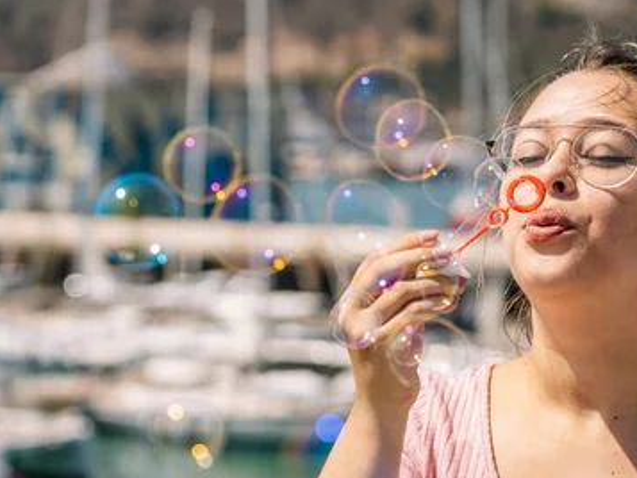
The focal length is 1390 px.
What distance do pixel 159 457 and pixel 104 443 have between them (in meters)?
0.99

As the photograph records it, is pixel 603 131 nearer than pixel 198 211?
Yes

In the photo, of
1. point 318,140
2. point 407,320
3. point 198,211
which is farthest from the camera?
point 198,211

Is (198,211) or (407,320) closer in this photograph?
(407,320)

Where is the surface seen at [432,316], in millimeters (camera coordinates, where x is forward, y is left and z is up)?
(1732, -142, -97)

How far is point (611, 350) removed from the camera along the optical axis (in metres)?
1.96

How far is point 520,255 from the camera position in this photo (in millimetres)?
1858

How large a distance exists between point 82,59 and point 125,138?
18170 millimetres

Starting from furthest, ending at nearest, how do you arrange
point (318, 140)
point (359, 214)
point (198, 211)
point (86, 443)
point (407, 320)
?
point (198, 211) → point (86, 443) → point (318, 140) → point (359, 214) → point (407, 320)

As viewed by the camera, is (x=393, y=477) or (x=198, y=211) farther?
(x=198, y=211)

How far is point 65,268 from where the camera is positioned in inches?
1514

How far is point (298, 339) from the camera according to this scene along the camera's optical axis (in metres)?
24.3

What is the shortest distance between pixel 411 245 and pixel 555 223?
224 millimetres

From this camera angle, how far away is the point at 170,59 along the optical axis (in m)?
78.5

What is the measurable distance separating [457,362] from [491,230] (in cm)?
92

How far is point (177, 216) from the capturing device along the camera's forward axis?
4.25 meters

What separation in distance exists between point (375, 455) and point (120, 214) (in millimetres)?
2916

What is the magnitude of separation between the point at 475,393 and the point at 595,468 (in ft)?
0.66

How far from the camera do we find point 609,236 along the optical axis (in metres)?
1.86

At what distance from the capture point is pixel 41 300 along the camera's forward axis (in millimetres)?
32310

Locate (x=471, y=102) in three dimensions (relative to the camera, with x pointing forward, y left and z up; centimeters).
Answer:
(4201, -465, 414)

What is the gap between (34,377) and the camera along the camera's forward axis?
83.1 ft

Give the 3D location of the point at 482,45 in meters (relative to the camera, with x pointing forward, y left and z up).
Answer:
(45.19, -5.36, 6.32)
